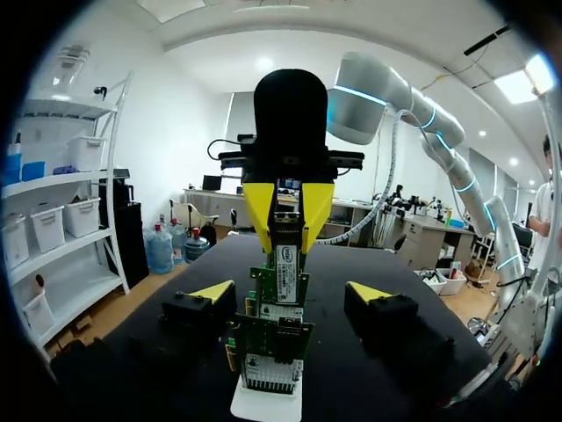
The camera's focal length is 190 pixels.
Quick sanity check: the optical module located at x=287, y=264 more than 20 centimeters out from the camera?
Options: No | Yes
No
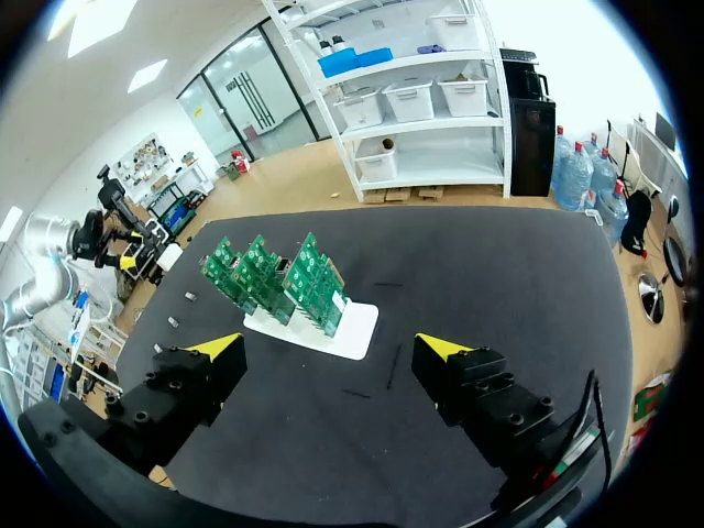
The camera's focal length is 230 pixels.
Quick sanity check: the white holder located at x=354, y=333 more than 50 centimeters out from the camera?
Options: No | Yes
No
